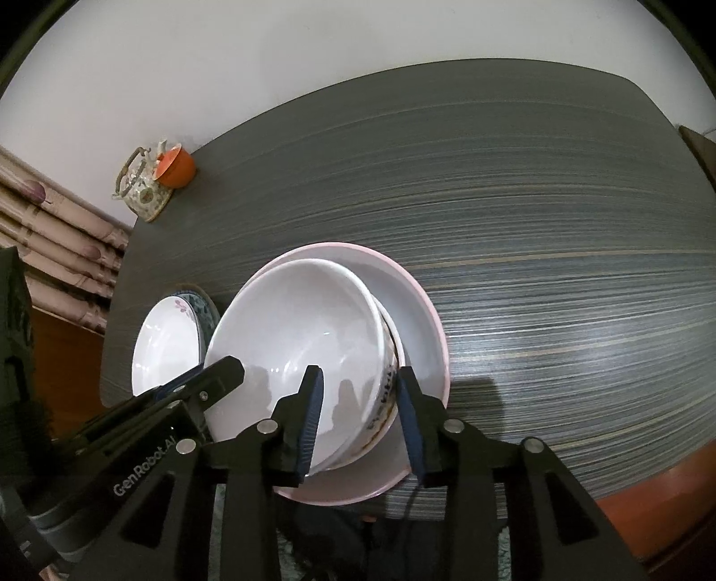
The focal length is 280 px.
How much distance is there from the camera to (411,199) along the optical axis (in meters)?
0.229

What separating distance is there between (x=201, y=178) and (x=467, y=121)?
43.2 centimetres

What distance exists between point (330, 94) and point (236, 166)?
0.189 m

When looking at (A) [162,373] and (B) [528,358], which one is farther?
(A) [162,373]

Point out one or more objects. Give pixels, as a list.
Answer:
- printed bowl [388,393]

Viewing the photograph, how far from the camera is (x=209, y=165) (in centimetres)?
40.8

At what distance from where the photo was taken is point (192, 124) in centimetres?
40.4

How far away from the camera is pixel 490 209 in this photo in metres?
0.201

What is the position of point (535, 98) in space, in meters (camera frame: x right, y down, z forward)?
(0.224, -0.259, 0.218)

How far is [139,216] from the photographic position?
0.418 meters

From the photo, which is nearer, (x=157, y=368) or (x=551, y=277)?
(x=551, y=277)

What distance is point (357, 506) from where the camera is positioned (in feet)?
0.547

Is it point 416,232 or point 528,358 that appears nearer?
point 528,358

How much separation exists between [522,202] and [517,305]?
9.3 centimetres

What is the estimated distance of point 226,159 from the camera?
1.267ft

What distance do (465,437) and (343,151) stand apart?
0.304 m

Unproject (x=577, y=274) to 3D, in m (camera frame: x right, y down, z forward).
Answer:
(0.167, -0.023, 0.161)

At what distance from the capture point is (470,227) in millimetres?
202
